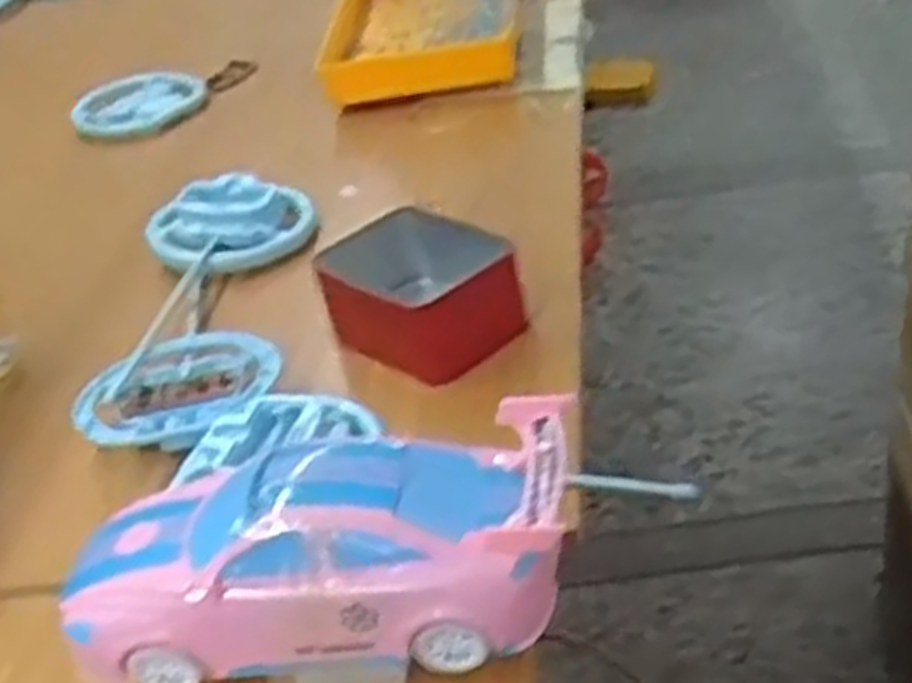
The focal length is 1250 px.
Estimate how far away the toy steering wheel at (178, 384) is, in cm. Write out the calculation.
Opposite edges: (84, 438), (278, 347)
Physical span ≈ 10.9 cm
Apparent span = sqrt((278 - 84)^2 + (438 - 347)^2) = 214 px
Depth = focal length * physical span / apparent span = 1250 * 10.9 / 214 = 63.7 cm
